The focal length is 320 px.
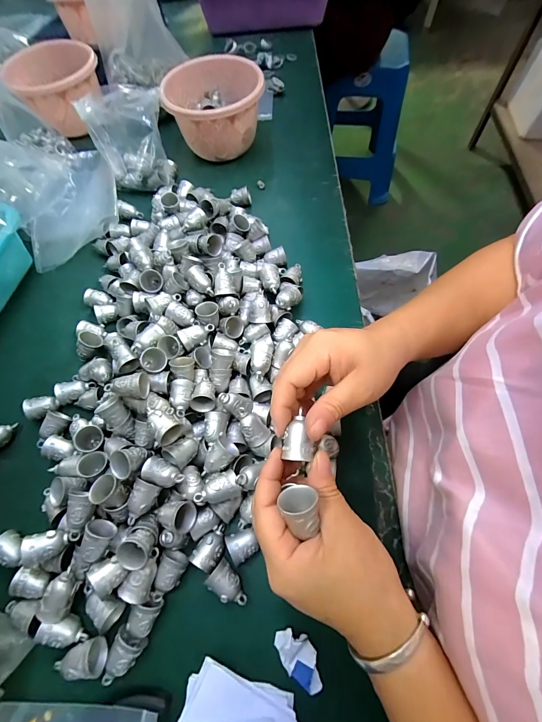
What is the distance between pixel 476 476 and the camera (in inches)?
7.92

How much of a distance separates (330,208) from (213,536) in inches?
17.45

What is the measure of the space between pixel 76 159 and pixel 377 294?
68.2 cm

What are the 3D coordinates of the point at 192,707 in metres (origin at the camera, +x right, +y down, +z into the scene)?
(-0.057, 0.253, 0.230)

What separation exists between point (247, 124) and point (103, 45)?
33.5cm

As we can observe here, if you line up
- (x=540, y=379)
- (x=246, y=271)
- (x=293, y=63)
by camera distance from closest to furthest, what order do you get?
(x=540, y=379) → (x=246, y=271) → (x=293, y=63)

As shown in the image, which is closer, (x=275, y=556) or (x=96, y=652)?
(x=275, y=556)

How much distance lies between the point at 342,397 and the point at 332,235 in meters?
0.293

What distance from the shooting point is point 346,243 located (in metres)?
0.429

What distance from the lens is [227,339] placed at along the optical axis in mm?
358

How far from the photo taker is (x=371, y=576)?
0.178 m

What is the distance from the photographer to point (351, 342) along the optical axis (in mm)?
230

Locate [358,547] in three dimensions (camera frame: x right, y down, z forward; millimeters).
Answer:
(52, 110, 186)

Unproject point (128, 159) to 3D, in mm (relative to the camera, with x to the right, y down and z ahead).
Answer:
(-225, -319, 499)

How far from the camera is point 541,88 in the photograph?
3.275 feet

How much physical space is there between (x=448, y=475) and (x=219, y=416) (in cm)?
19.2

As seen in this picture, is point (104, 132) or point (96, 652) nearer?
point (96, 652)

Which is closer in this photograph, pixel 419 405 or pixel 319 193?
pixel 419 405

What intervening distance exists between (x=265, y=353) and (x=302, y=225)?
0.737 feet

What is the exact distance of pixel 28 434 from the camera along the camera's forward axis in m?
0.339

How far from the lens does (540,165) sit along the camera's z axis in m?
1.095

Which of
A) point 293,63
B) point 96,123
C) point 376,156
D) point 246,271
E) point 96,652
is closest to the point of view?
point 96,652
